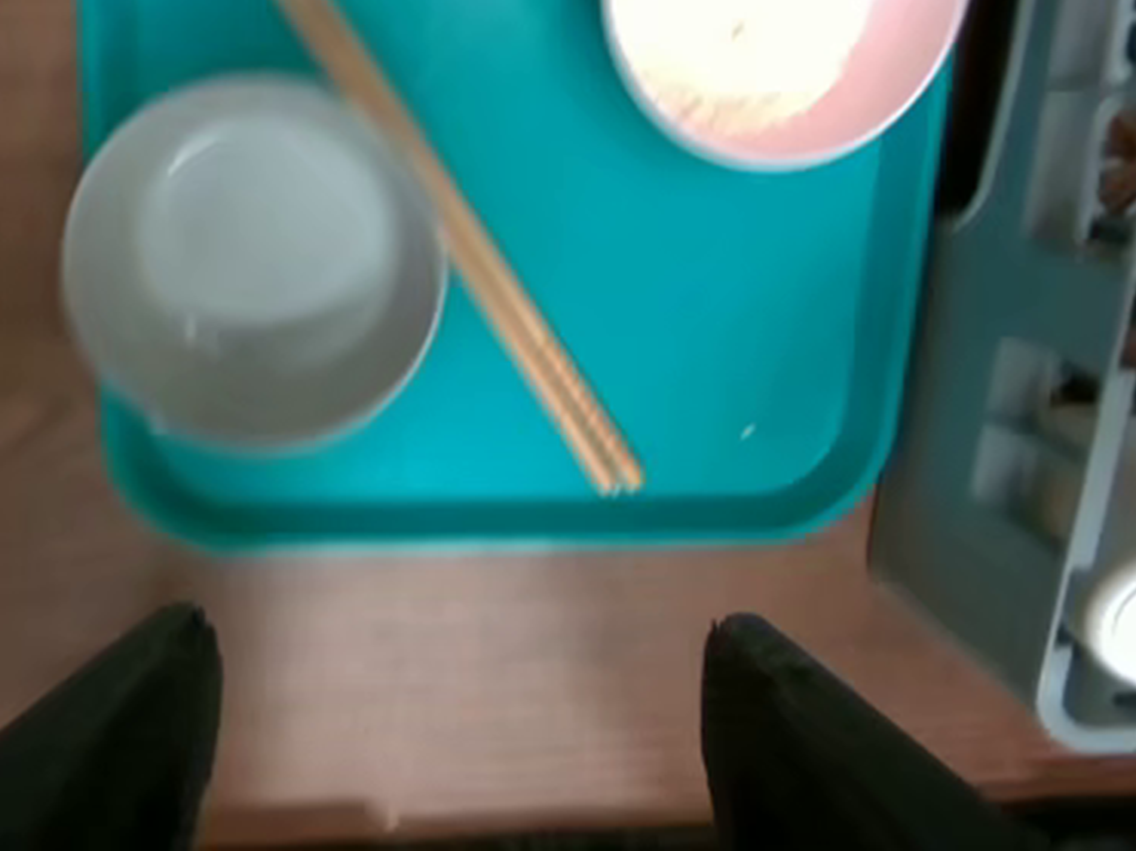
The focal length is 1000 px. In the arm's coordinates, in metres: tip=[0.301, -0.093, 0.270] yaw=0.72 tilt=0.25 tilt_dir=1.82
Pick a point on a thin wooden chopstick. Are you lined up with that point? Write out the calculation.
Thin wooden chopstick: pixel (607, 463)
Going straight down, the gripper lands at: (375, 224)
Offset right in the image ≈ 0.091 m
Offset up in the image ≈ -0.095 m
Image right, in the arm's axes = (cos(yaw), sin(yaw)) = (cos(0.72), sin(0.72)) = (0.752, 0.659)
Image up, in the arm's axes = (-sin(yaw), cos(yaw)) = (-0.659, 0.752)
Move = offset right × image right + offset up × image up = 0.091 × (0.752, 0.659) + (-0.095) × (-0.659, 0.752) = (0.131, -0.011) m
New position = tip + move = (0.301, -0.093) + (0.131, -0.011) = (0.432, -0.104) m
Distance to move = √(0.131² + (-0.011)²) = 0.131 m
Lined up (within 0.02 m)? 0.131 ≥ 0.02, so no
